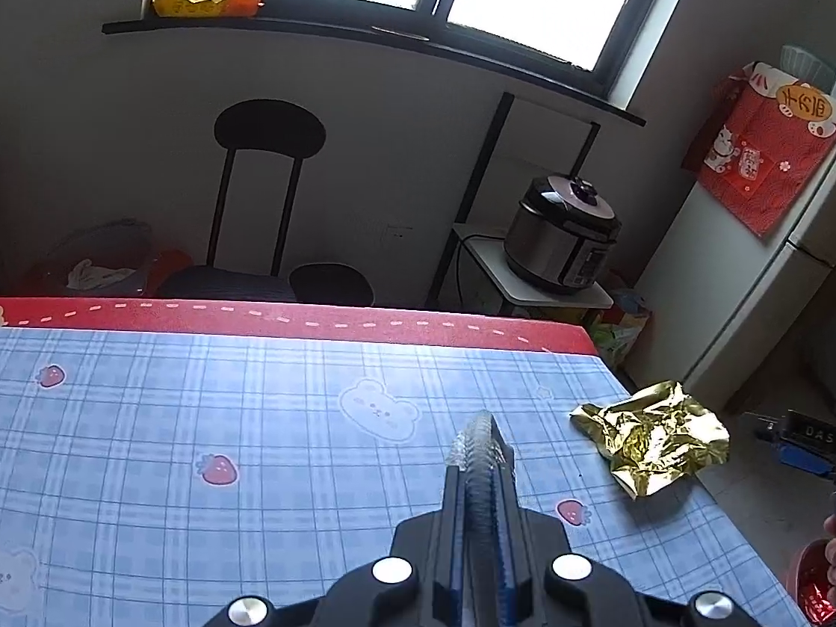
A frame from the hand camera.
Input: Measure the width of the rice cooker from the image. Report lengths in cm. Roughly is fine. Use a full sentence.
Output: The span of the rice cooker from edge to edge is 26 cm.
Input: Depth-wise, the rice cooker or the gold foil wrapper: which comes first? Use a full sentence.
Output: Between the rice cooker and the gold foil wrapper, the one that comes first in depth is the gold foil wrapper.
